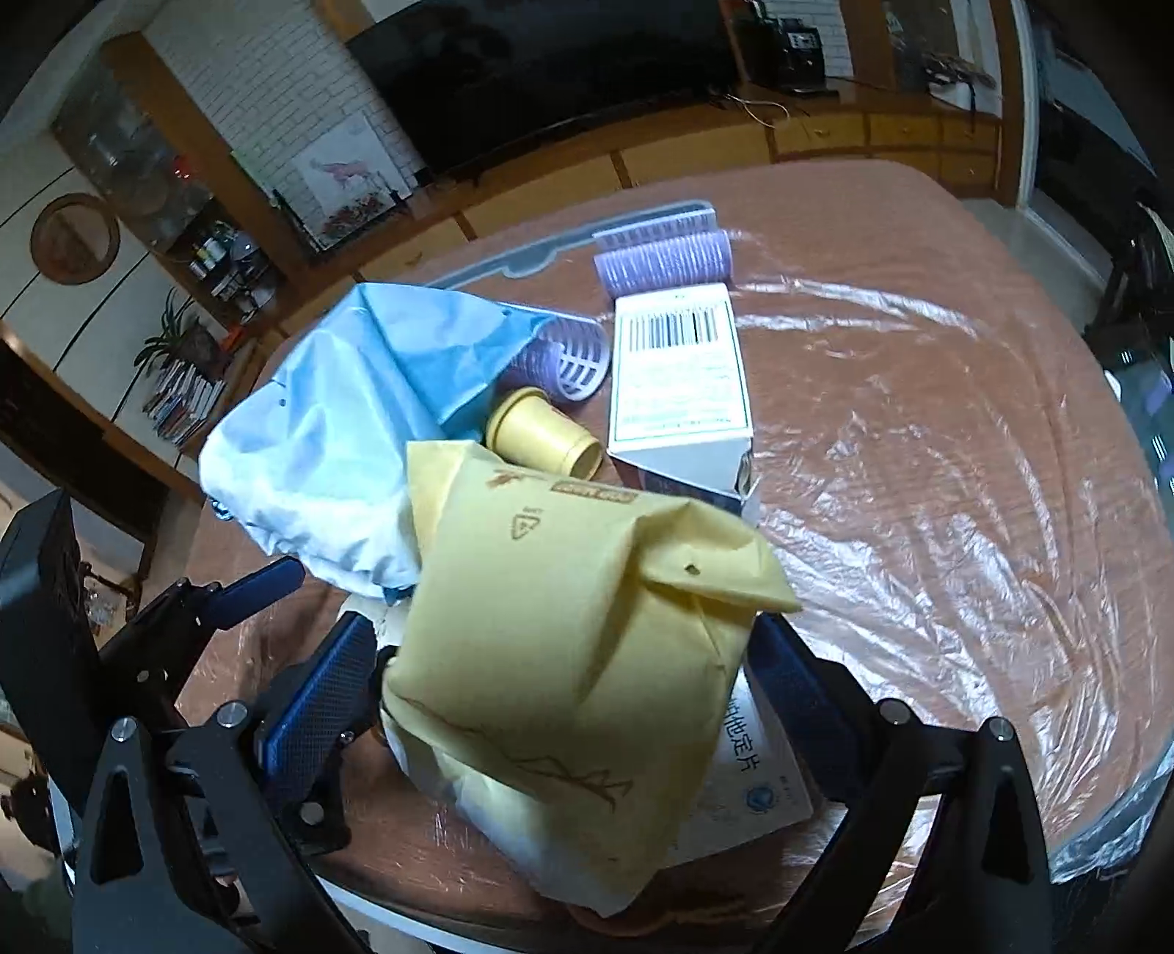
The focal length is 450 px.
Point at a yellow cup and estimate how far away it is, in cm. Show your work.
Location: (527, 432)
Opposite edges: (497, 406), (593, 475)
Apparent size = √((593 − 497)² + (475 − 406)²) = 118 px
Real size ≈ 4.5 cm
Depth = focal length × real size ÷ apparent size = 450 × 4.5 ÷ 118 = 17.2 cm
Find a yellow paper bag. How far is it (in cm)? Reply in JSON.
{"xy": [556, 687], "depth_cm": 6.8}
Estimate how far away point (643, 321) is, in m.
0.151
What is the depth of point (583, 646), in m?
0.068
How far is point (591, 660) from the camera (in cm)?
6.8
